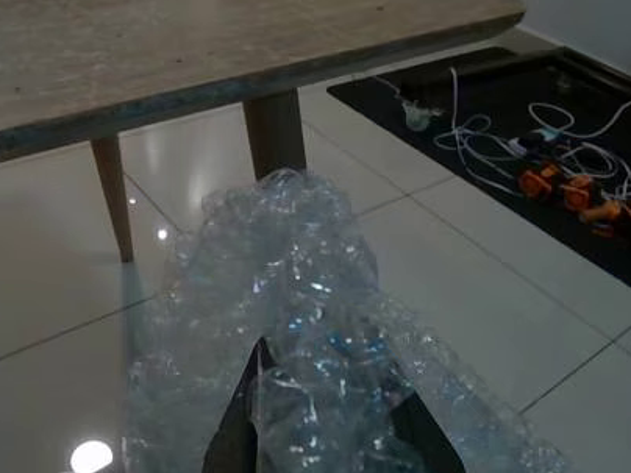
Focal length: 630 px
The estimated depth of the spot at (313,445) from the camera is 75 mm.
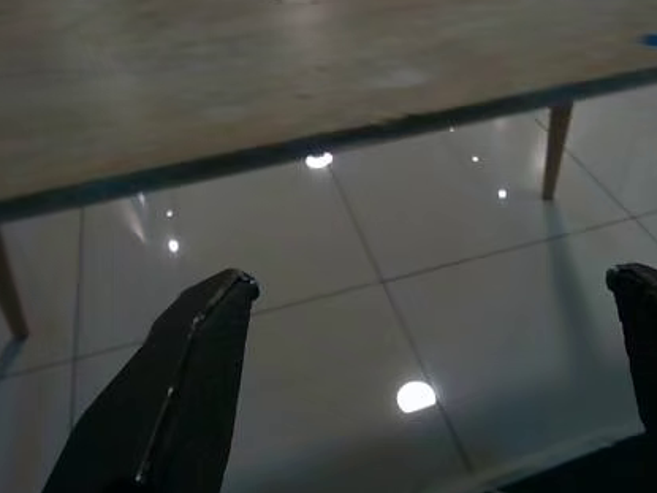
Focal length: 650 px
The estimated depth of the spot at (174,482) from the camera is 73 mm.
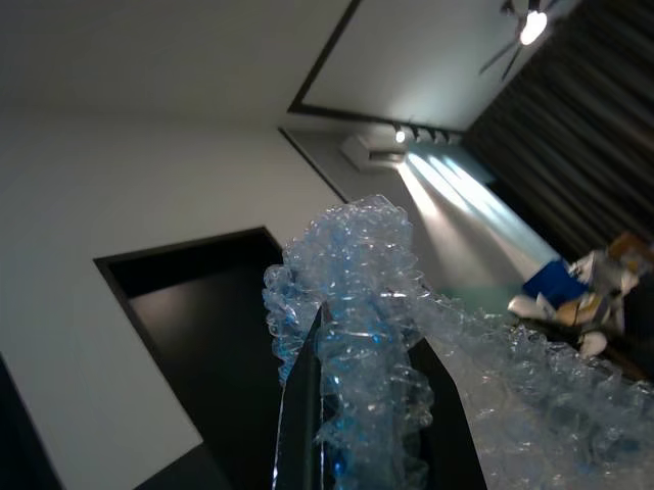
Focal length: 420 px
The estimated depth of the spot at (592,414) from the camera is 118 mm.
